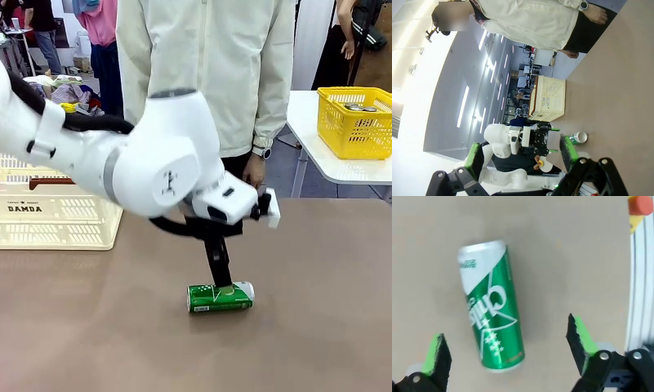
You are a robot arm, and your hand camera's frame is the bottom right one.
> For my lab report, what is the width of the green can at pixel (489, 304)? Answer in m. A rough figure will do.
0.05 m.
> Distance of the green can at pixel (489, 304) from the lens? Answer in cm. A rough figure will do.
20 cm.
